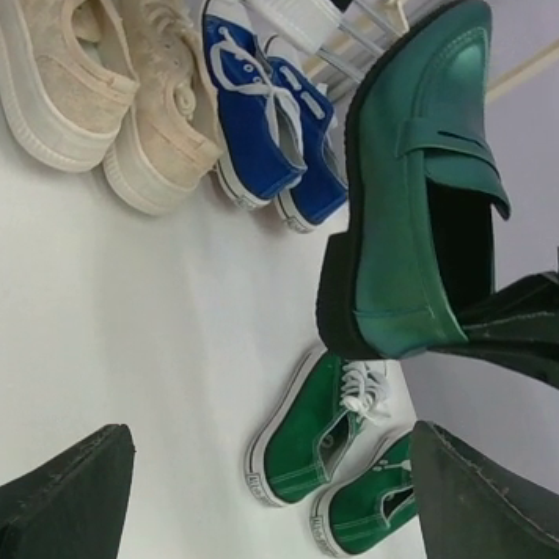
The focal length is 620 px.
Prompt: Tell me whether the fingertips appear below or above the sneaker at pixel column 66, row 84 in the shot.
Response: below

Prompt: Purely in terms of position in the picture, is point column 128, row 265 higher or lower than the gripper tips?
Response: higher

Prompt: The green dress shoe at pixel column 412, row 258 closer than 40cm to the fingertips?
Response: yes

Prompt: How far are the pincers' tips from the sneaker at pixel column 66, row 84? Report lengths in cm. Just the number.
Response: 37.5

